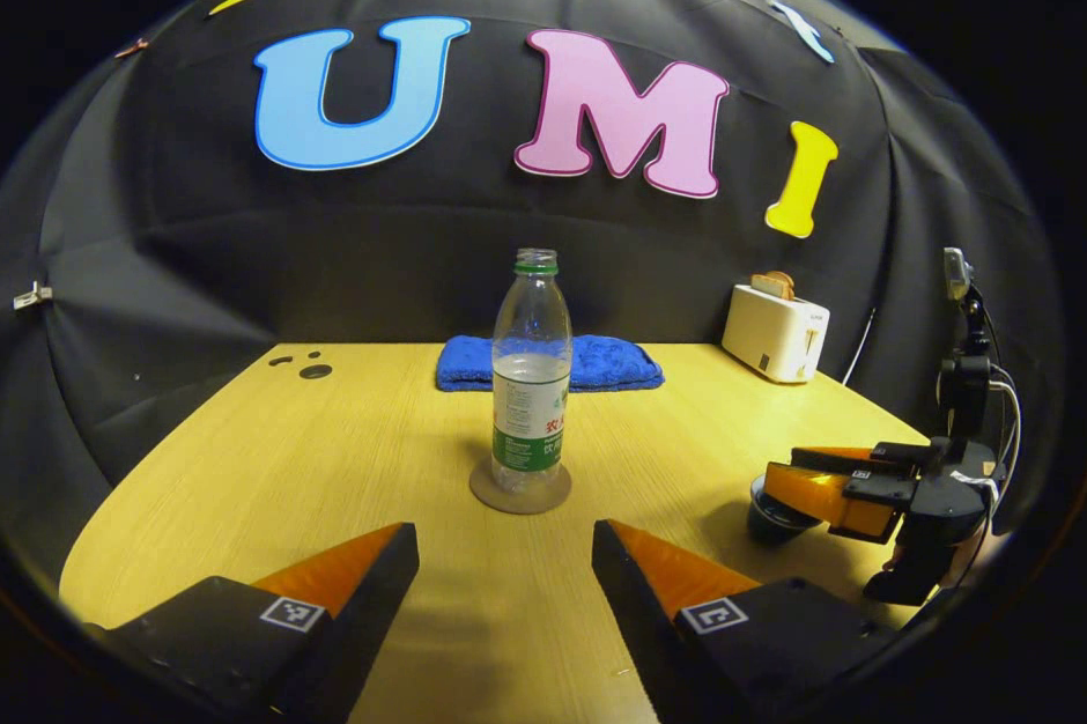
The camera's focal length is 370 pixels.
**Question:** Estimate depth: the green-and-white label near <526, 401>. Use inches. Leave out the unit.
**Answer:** 10.4

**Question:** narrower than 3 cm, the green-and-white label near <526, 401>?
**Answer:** No

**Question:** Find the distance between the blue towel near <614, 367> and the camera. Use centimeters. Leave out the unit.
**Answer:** 54.3

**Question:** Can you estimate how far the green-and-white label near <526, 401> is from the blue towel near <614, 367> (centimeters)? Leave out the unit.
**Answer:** 31.6

